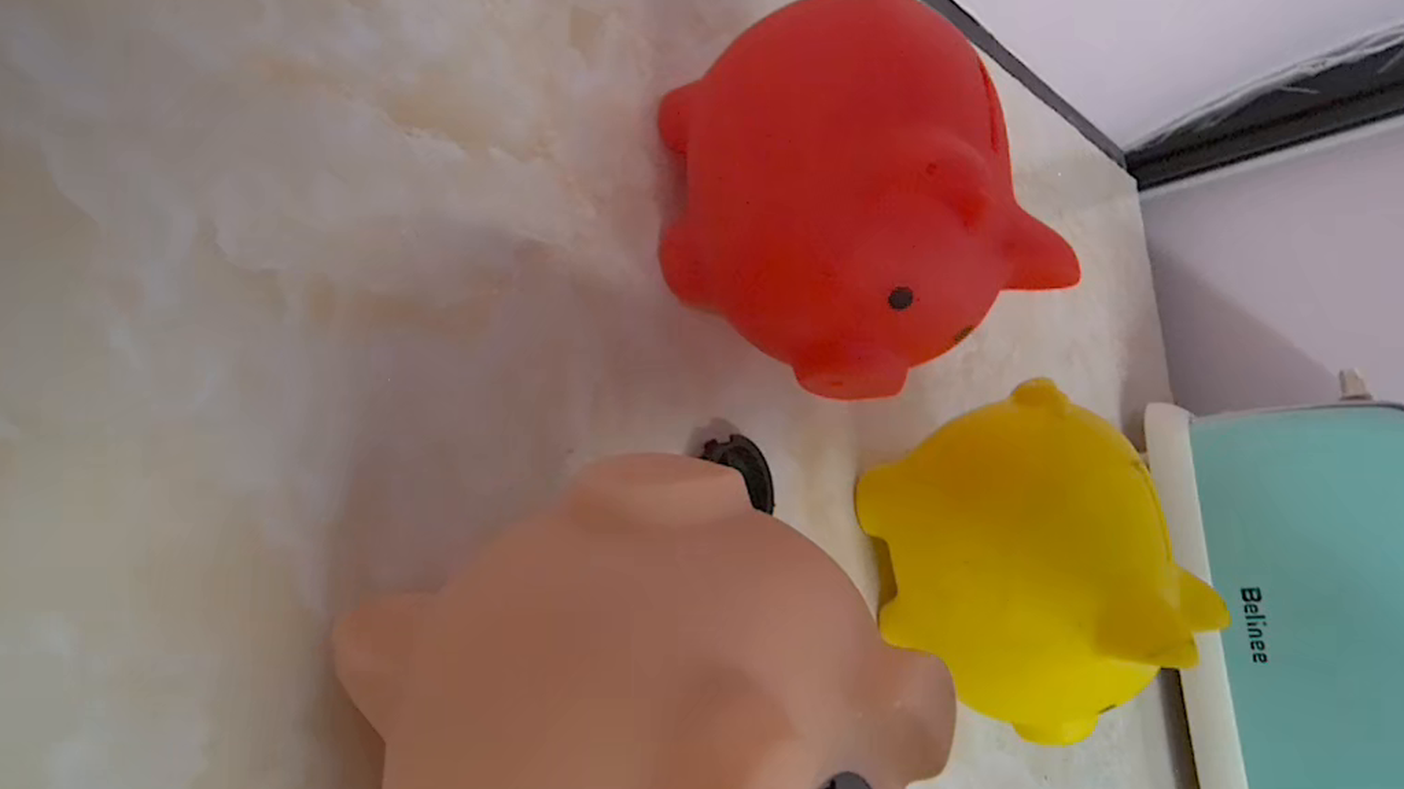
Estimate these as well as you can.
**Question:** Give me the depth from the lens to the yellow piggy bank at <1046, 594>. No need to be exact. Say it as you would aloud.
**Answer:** Thirty-one centimetres

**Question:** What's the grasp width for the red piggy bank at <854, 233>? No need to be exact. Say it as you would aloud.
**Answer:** Eleven centimetres

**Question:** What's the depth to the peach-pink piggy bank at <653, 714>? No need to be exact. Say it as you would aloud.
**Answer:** Fifteen centimetres

